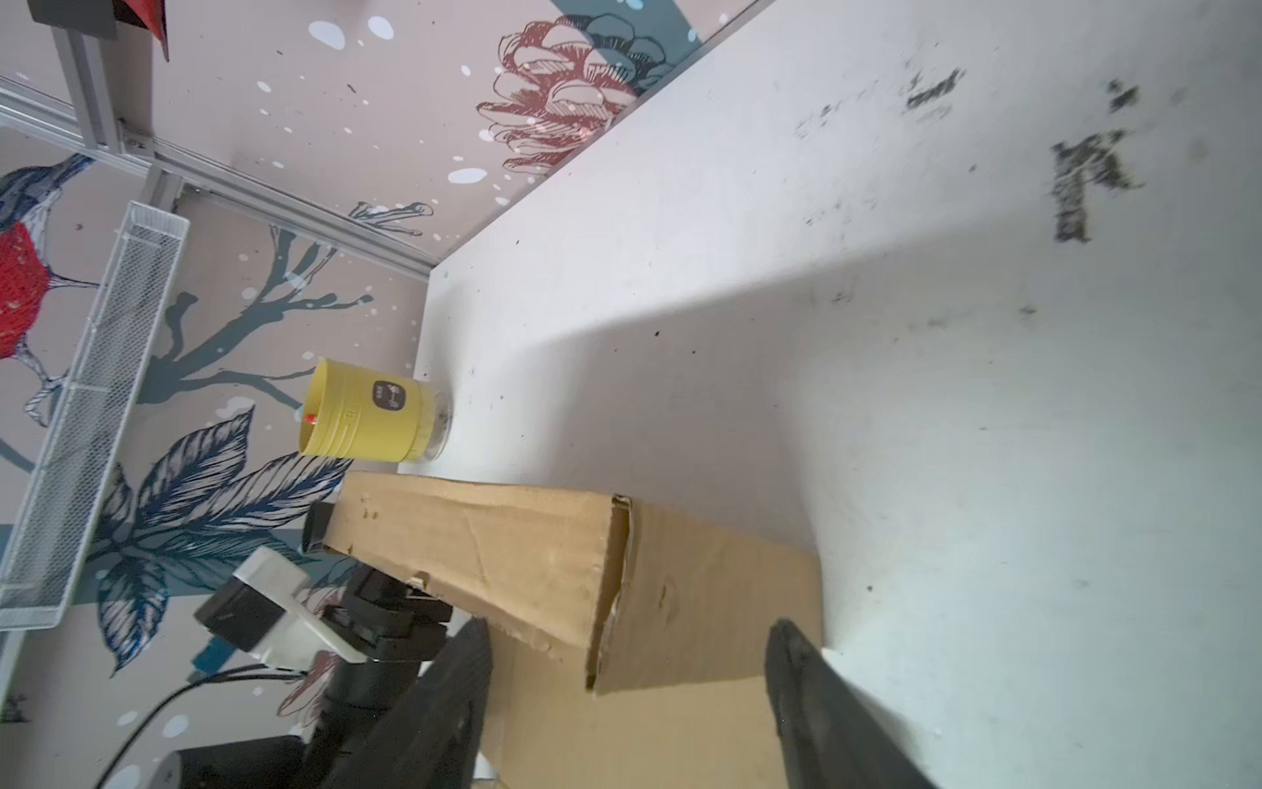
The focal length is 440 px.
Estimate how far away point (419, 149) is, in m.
0.596
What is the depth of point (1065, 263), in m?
0.194
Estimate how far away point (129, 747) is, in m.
0.554
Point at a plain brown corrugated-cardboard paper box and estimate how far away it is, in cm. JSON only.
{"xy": [646, 596], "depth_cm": 13.5}
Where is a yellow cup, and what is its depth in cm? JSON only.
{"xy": [374, 415], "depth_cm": 54.9}
